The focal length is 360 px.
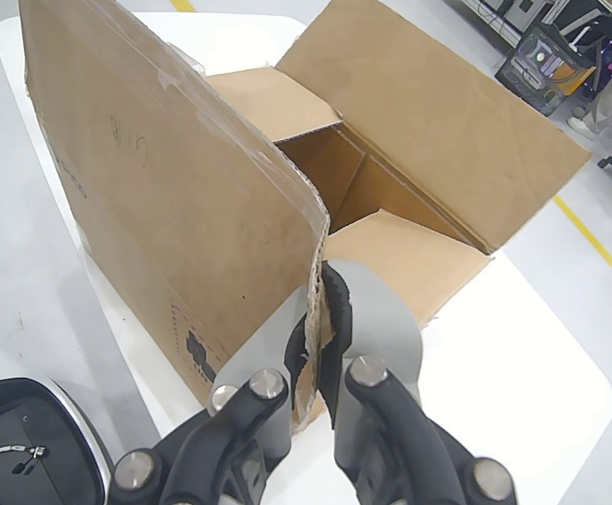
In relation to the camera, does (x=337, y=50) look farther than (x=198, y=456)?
Yes

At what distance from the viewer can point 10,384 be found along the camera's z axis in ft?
1.848

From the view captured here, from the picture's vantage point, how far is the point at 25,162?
1130mm

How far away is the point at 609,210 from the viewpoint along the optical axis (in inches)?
82.85

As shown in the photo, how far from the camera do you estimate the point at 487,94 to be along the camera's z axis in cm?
32.7

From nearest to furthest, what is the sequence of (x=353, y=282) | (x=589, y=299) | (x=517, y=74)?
(x=353, y=282) → (x=589, y=299) → (x=517, y=74)

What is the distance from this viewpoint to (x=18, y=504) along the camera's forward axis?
52.8cm

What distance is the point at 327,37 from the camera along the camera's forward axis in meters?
0.390

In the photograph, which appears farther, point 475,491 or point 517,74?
point 517,74

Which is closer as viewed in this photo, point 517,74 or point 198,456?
point 198,456

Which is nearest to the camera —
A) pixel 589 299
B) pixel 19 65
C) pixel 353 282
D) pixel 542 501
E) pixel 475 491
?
pixel 475 491

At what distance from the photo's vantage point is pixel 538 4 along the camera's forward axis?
2709 mm

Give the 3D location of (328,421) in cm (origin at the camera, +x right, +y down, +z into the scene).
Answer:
(1.9, 18.1, 36.7)

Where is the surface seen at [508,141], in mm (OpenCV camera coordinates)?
(173, -96, 311)

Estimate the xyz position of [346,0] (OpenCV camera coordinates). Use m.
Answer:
(0.040, -0.263, 0.392)

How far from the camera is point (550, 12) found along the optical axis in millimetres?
2569

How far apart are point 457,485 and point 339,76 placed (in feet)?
1.259

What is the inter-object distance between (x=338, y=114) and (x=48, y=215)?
1.048 m

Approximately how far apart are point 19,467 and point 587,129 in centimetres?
353.0

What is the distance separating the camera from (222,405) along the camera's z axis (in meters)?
0.080

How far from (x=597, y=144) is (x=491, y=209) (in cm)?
312.1

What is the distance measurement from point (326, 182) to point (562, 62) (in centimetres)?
281.4

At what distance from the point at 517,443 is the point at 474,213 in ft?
1.028
